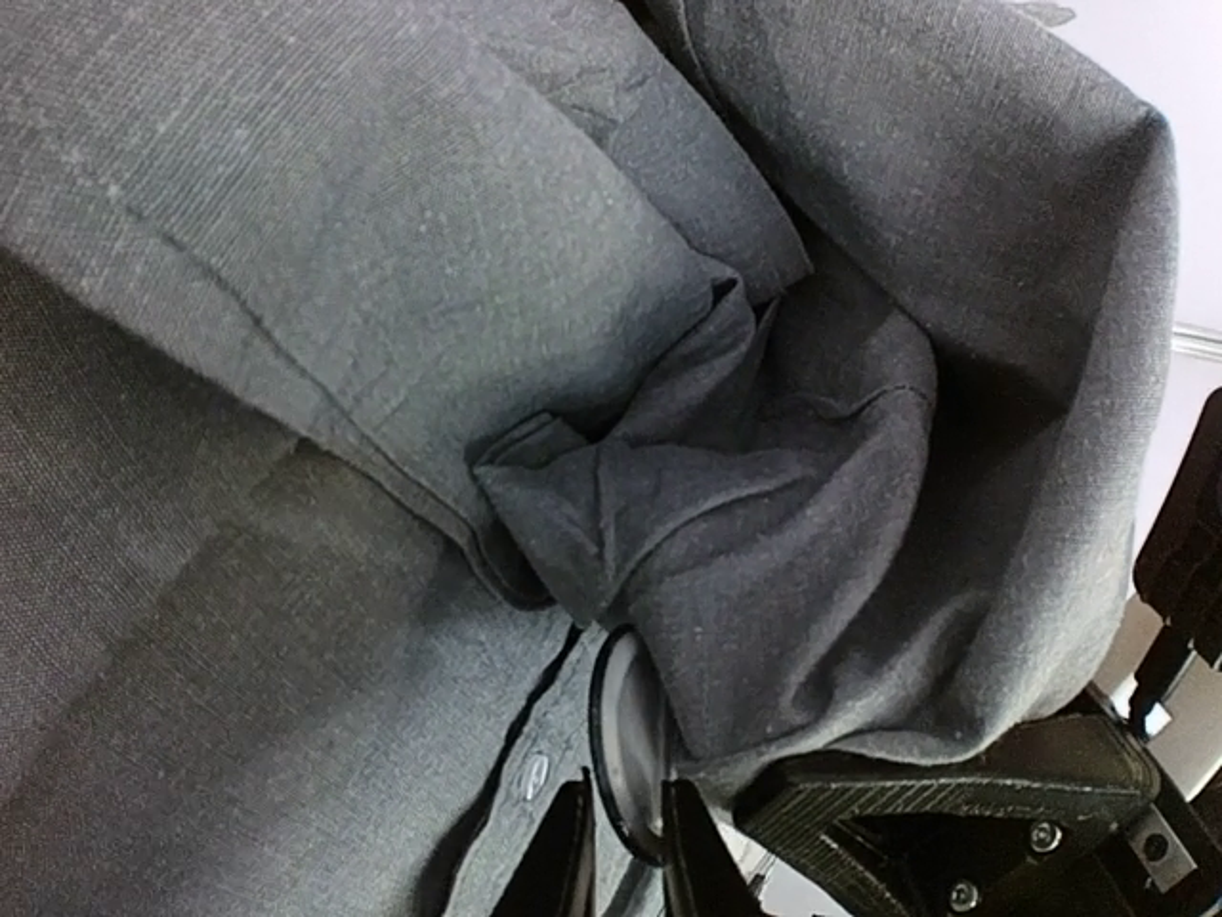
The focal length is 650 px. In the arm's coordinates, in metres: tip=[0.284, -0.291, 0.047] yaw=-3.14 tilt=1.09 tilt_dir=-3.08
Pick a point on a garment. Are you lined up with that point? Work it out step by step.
Garment: at (312, 535)
Where the gripper would land if it went straight down: (629, 806)
Gap right in the picture ≈ -0.017 m
Gap up in the picture ≈ 0.048 m
Picture right, in the arm's axes = (cos(yaw), sin(yaw)) = (cos(-3.14), sin(-3.14)) = (-1.000, -0.002)
Picture up, in the arm's axes = (-sin(yaw), cos(yaw)) = (0.002, -1.000)
Move = gap right · picture right + gap up · picture up = -0.017 · (-1.000, -0.002) + 0.048 · (0.002, -1.000) = (0.017, -0.048) m
Target = tip + move = (0.284, -0.291) + (0.017, -0.048) = (0.301, -0.339) m
Distance to move = √(0.017² + (-0.048)²) = 0.051 m
Lined up (within 0.02 m)? 0.051 ≥ 0.02, so no
